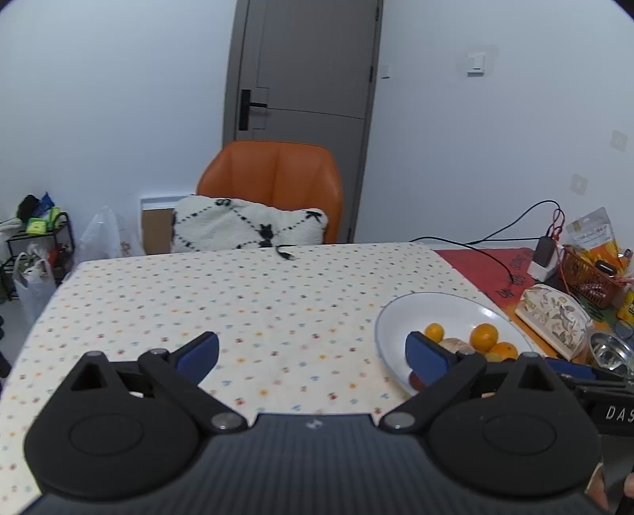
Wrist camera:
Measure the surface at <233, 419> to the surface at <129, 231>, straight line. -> Approx. 1.70 m
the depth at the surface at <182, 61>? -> Approx. 1.17 m
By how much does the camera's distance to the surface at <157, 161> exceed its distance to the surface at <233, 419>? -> Approx. 1.33 m
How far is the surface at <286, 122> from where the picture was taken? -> Approx. 1.52 m
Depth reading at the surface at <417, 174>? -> Approx. 1.31 m
